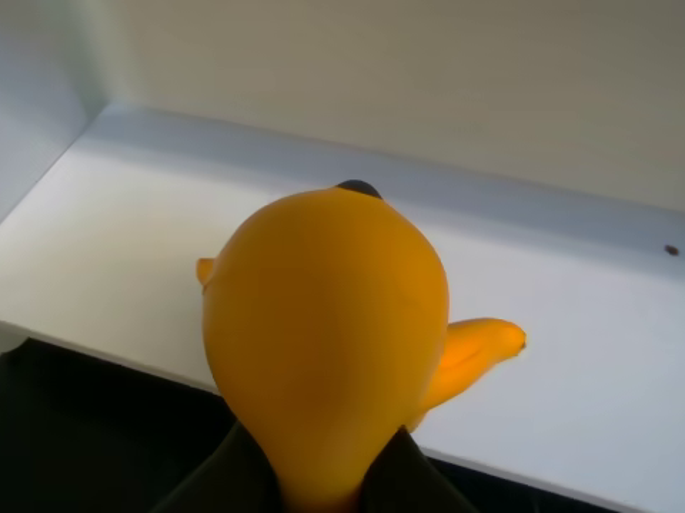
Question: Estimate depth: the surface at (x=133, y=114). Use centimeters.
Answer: 35

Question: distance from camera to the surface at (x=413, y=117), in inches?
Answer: 12

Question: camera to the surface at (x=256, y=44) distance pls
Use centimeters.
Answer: 29

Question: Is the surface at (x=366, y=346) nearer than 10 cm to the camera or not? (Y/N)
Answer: Y.

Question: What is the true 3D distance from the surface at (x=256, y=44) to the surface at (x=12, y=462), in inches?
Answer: 12

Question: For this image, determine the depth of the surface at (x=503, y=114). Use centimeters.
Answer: 29

